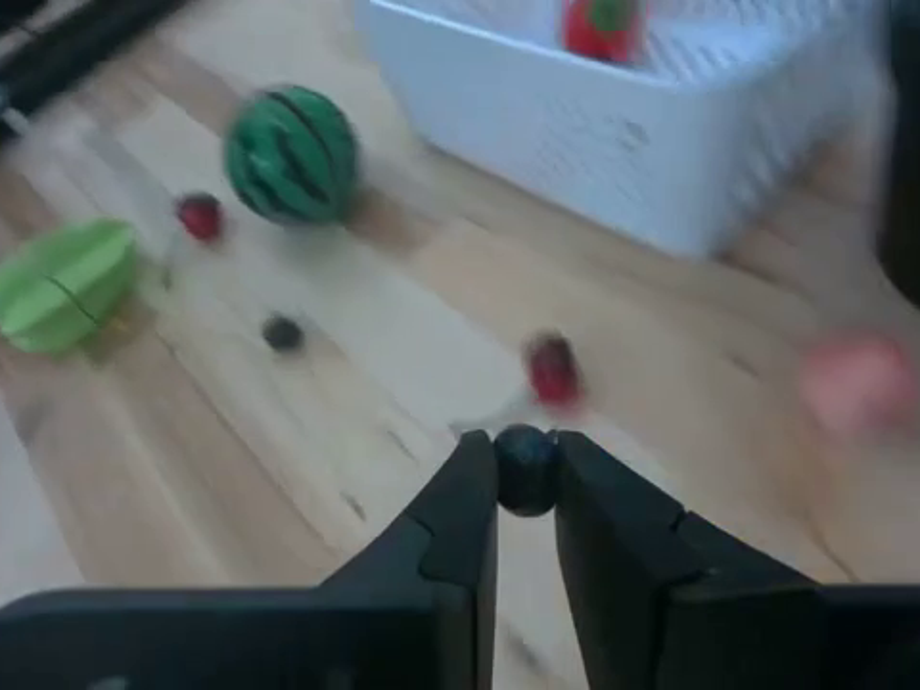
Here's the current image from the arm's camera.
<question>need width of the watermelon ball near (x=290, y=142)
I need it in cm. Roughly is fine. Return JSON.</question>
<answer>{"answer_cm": 6}</answer>
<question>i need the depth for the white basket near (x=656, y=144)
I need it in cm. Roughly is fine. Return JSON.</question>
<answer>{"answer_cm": 20}</answer>
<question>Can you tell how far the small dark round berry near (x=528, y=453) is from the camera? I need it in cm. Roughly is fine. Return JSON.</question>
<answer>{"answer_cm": 10}</answer>
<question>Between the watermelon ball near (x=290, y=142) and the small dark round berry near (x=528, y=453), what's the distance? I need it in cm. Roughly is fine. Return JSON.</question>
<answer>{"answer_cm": 21}</answer>
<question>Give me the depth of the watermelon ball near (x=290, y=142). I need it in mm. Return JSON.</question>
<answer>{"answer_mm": 266}</answer>
